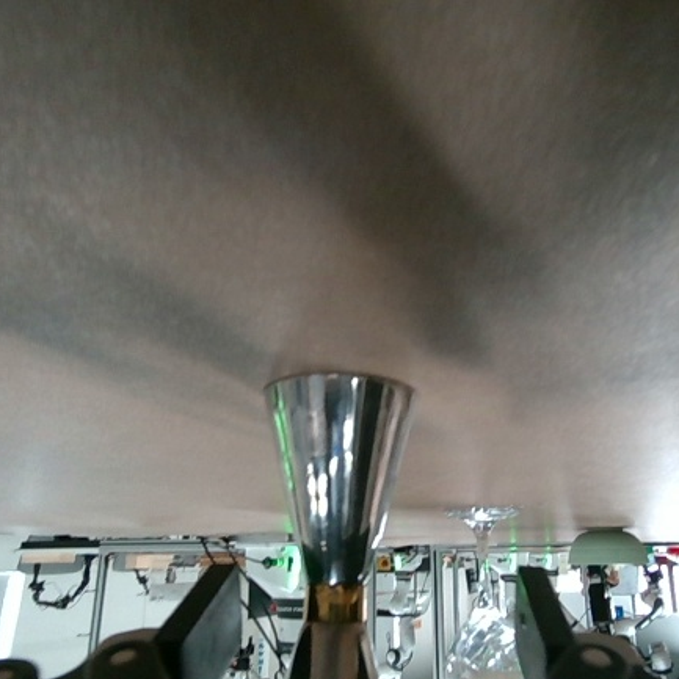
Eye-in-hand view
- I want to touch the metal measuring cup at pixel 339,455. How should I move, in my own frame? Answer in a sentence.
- The move is 0.7 cm left, 4.7 cm up and 1.7 cm back.
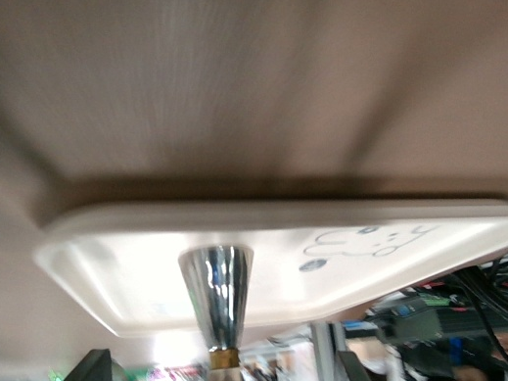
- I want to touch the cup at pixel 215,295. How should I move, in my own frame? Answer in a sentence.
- The move is 0.4 cm left, 2.9 cm up and 2.0 cm forward.
